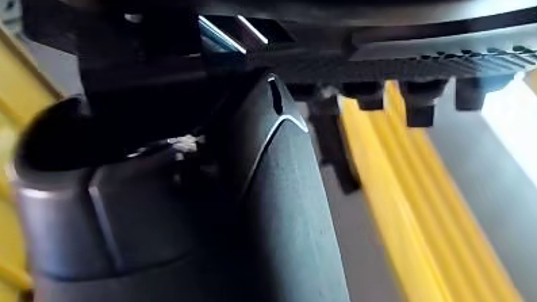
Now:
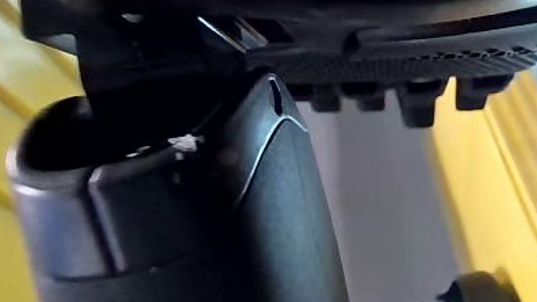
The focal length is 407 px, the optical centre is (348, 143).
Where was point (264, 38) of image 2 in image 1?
on the gripper
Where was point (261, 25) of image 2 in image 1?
on the gripper
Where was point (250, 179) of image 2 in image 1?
on the gripper
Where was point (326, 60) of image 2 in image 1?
on the gripper
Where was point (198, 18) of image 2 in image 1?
on the gripper
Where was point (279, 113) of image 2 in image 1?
on the gripper
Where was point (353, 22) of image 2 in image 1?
on the gripper
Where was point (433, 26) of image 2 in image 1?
on the gripper
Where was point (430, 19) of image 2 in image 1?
on the gripper
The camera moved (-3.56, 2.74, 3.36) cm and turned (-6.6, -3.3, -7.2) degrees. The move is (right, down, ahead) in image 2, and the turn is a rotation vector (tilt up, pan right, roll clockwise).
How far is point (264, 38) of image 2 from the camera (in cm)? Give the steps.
In image 1: it moves with the camera, so can't triangulate
Depth ≈ 7.7 cm
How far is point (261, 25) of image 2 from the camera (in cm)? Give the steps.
In image 1: it moves with the camera, so can't triangulate
Depth ≈ 7.2 cm
